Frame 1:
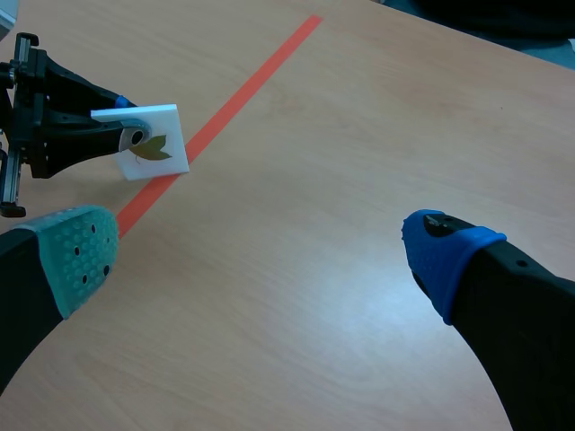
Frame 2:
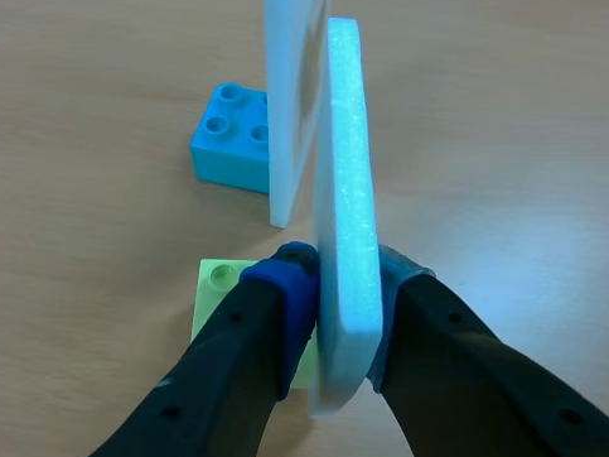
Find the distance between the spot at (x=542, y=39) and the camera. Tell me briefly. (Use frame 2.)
Looks like 23.7cm.
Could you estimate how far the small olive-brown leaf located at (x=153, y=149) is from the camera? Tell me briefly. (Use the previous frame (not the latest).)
Roughly 31.6cm.
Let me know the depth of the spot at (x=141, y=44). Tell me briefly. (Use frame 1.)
Roughly 45.6cm from the viewpoint.
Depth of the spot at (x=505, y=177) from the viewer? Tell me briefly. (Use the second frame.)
Somewhere near 19.2cm.
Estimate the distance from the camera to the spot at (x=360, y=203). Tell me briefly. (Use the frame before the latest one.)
Depth: 35.5cm.
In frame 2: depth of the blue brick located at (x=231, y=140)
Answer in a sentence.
It's roughly 16.3cm from the lens.
